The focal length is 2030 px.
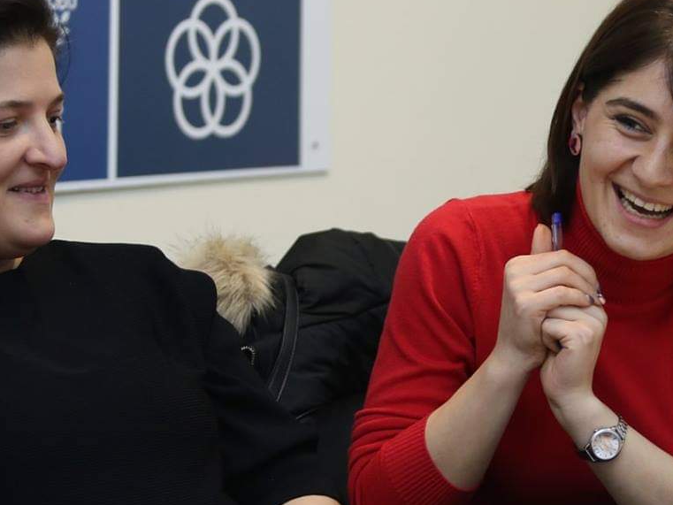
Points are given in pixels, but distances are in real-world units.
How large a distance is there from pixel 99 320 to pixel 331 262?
505 mm

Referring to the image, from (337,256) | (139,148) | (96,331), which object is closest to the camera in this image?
(96,331)

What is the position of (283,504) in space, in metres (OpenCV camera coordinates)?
(-0.06, 0.29, 2.33)

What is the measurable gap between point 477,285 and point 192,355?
1.09 ft

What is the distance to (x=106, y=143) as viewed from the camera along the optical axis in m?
3.18

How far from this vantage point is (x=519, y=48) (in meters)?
3.92

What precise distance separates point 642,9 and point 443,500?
0.59m

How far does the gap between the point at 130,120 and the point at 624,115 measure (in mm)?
1186

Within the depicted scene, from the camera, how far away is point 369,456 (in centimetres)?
229

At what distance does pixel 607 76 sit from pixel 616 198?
5.4 inches

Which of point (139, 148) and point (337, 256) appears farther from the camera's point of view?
point (139, 148)

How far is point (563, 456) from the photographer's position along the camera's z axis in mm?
2289

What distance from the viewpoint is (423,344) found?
2.31m

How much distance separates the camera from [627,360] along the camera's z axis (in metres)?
2.33

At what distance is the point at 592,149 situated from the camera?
2267 mm

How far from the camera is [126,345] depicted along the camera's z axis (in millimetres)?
2205

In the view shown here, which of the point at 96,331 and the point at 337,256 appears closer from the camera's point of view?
the point at 96,331

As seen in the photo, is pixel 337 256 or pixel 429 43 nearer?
pixel 337 256

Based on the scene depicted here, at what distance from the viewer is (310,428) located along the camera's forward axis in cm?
241

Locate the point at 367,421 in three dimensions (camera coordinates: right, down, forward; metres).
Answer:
(0.04, 0.19, 2.33)

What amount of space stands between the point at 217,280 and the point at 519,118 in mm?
1529

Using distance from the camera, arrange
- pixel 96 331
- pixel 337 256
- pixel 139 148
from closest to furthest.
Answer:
pixel 96 331 < pixel 337 256 < pixel 139 148

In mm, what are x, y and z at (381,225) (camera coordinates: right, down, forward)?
(81, -49, 3653)
